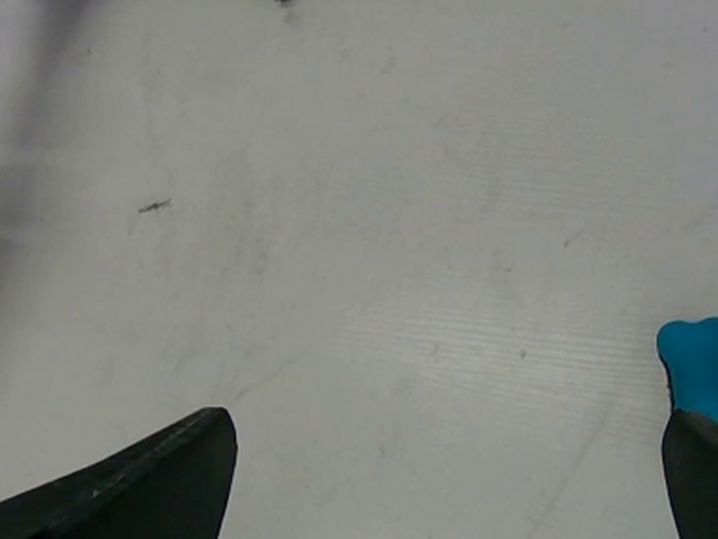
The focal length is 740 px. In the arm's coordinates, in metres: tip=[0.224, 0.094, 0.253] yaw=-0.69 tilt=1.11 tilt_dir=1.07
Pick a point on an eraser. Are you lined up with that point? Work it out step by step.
Eraser: pixel (698, 365)
Where the gripper would land, going straight down: (615, 447)
Error right in the picture ≈ 0.046 m
Error up in the picture ≈ 0.039 m
Picture right, in the arm's axes = (cos(yaw), sin(yaw)) = (cos(-0.69), sin(-0.69)) = (0.771, -0.637)
Picture up, in the arm's axes = (-sin(yaw), cos(yaw)) = (0.637, 0.771)
Move = error right × picture right + error up × picture up = 0.046 × (0.771, -0.637) + 0.039 × (0.637, 0.771) = (0.060, 0.001) m
New position = tip + move = (0.224, 0.094) + (0.060, 0.001) = (0.284, 0.095) m
Distance to move = √(0.060² + 0.001²) = 0.060 m
Lined up (within 0.02 m)? 0.060 ≥ 0.02, so no
